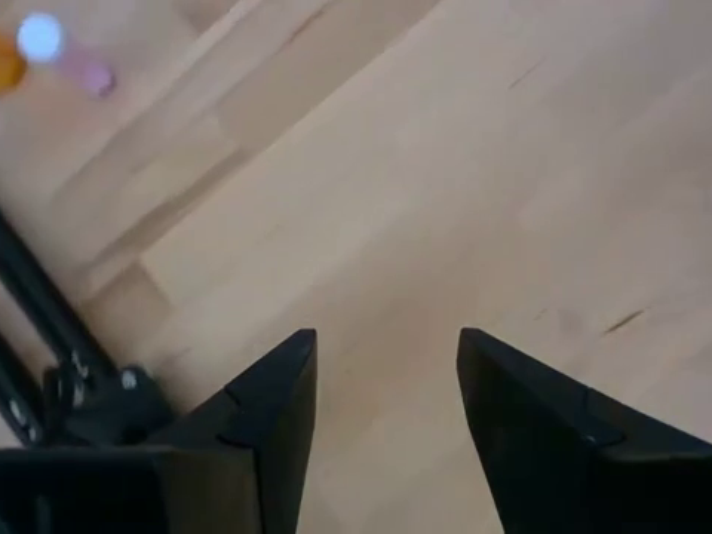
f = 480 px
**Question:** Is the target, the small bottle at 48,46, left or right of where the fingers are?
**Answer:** Going by the photo, left.

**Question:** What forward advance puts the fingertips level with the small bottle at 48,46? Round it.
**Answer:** About 0.21 meters along the axis.

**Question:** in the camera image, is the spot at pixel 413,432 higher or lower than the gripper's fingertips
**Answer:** In the camera image, the spot at pixel 413,432 appears lower than the gripper's fingertips.

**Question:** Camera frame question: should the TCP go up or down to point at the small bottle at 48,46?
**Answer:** Up, in the image.

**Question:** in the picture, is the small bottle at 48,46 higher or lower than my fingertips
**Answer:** In the picture, the small bottle at 48,46 appears higher than the fingertips.

